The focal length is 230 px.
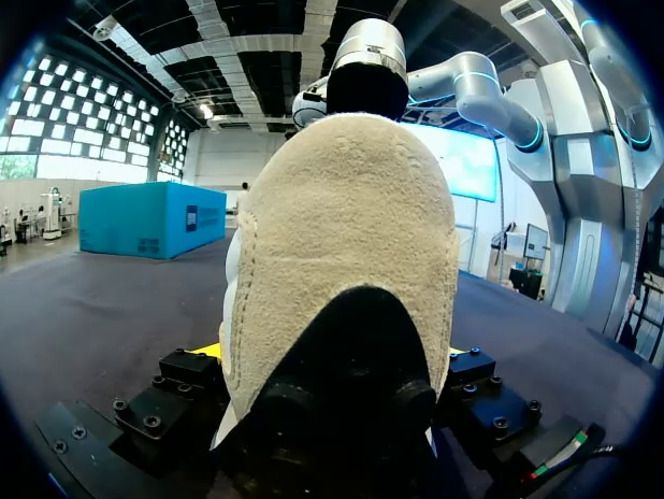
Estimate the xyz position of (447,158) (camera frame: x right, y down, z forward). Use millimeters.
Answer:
(1046, -825, 1753)

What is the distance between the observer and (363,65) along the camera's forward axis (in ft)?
0.416

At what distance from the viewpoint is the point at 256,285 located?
52mm

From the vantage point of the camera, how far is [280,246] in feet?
0.173

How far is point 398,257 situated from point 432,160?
3.1 cm

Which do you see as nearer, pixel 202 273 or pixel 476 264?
pixel 202 273

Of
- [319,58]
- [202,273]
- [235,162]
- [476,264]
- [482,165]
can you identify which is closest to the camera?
[202,273]

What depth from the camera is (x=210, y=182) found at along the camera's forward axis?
18.647ft

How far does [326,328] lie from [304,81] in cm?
608.1

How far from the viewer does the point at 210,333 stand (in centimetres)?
14.9

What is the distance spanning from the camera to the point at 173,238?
0.341 metres

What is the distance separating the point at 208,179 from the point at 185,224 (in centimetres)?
651.9

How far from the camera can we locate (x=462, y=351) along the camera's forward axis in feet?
0.501

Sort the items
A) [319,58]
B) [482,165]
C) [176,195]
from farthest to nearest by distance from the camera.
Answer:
[319,58]
[482,165]
[176,195]

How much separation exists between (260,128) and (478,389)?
7.240 metres

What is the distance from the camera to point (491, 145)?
1590 mm

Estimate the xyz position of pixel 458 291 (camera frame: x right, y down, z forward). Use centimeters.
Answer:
(20.1, 6.7, 31.8)

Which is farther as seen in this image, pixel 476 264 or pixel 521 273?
pixel 476 264

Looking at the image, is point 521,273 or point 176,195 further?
point 521,273

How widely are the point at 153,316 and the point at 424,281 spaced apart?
0.691 ft

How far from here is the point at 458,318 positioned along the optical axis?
0.219 m

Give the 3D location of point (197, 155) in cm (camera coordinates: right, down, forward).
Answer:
(-398.9, -281.8, 547.9)

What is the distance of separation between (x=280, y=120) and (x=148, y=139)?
3.871 metres
